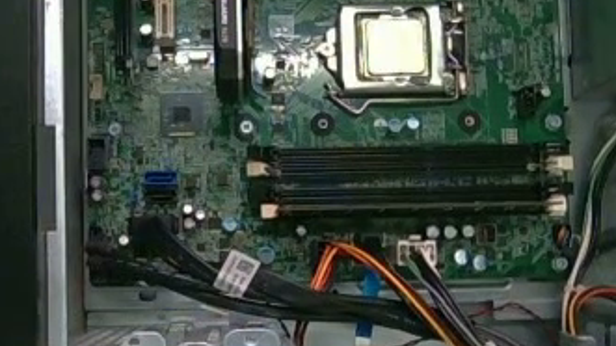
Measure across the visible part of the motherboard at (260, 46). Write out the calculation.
Physical size ≈ 24.8 cm
Endpoints: (87, 46), (559, 48)
Size in pixels = √((559 − 87)² + (48 − 46)²) = 472 px
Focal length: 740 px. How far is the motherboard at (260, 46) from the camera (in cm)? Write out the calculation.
Depth = focal length × physical size ÷ size in pixels = 740 × 24.8 ÷ 472 = 38.9 cm
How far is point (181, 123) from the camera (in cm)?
38.1
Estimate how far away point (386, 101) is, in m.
0.380
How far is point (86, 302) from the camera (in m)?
0.383
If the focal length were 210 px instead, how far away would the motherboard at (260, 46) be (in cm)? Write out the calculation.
Depth = focal length × physical size ÷ size in pixels = 210 × 24.8 ÷ 472 = 11.0 cm
